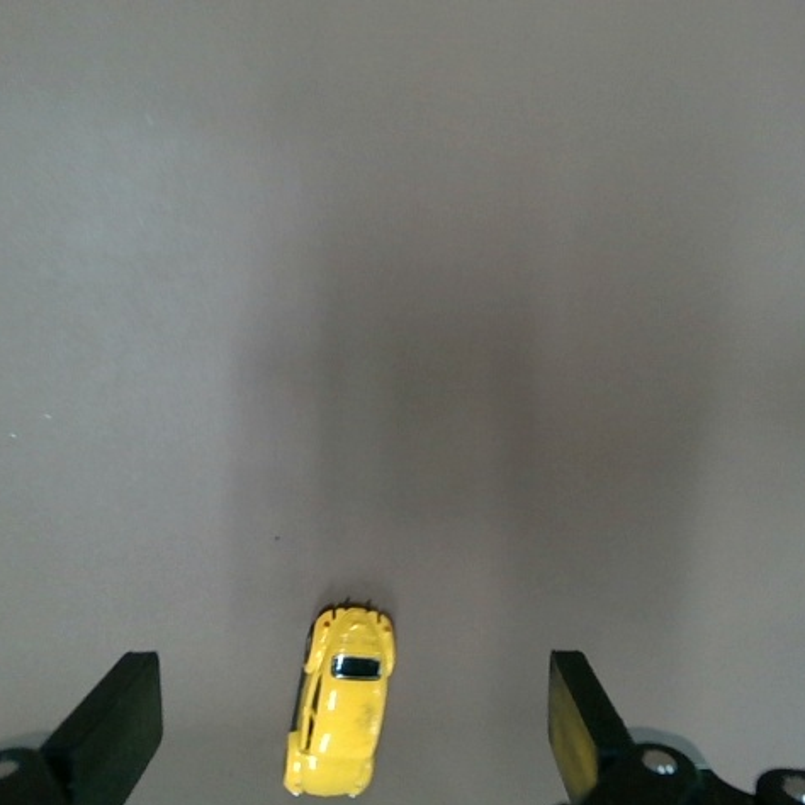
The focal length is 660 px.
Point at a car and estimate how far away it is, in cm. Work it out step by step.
Position in the image: (343, 700)
Endpoints: (300, 694), (384, 711)
Apparent size = √((384 - 300)² + (711 - 694)²) = 86 px
Real size ≈ 4.4 cm
Depth = focal length × real size / apparent size = 660 × 4.4 / 86 = 33.8 cm
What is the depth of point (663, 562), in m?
0.38
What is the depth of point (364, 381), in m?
0.33
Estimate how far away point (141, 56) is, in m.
0.28
